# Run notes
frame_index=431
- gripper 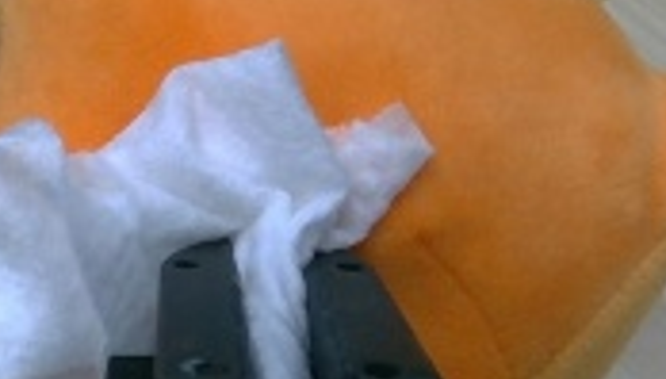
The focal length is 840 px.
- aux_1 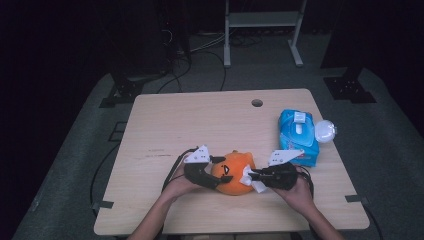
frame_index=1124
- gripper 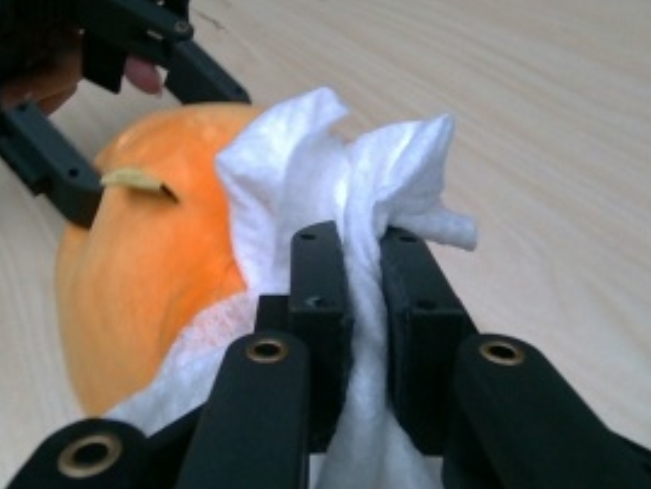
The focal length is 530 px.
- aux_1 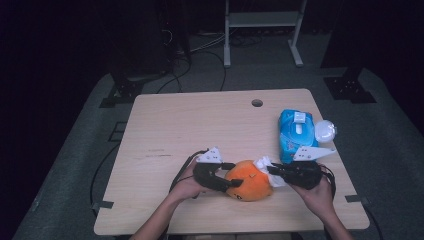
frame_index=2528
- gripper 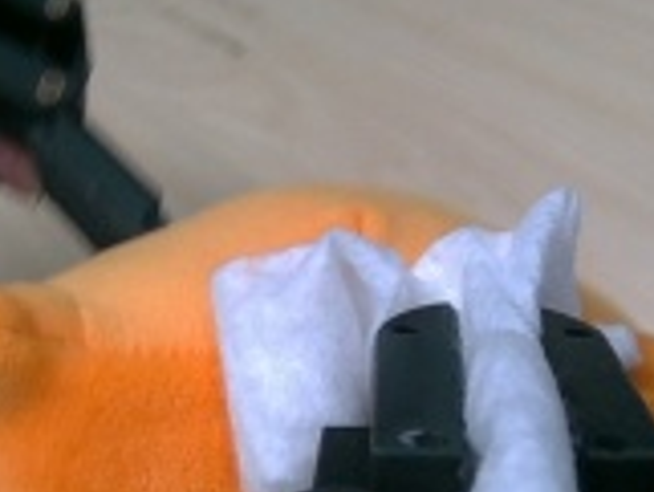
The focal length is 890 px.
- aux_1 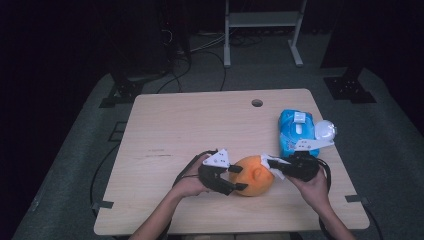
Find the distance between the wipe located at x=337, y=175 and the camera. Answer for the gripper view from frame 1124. 11.2 cm
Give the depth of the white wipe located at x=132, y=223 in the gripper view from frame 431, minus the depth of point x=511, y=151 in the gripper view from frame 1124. -18.7 cm
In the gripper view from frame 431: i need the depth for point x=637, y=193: 11.1 cm
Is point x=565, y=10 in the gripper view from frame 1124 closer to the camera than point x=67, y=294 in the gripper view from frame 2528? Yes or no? no
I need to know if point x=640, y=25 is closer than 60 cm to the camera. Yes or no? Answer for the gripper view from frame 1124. yes
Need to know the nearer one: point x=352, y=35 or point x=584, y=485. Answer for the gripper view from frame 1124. point x=584, y=485
